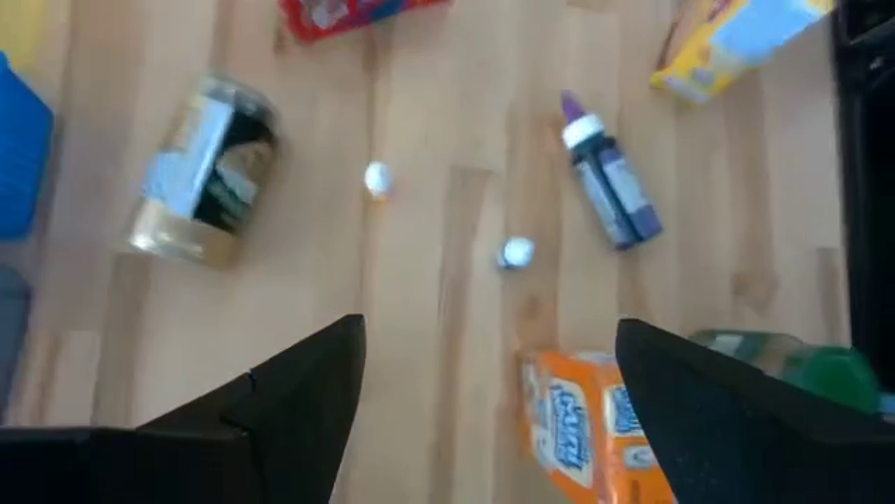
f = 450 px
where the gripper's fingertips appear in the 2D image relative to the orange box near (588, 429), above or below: above
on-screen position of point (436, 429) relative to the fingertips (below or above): below
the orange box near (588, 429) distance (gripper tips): 5 inches
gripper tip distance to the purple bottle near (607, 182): 9 inches
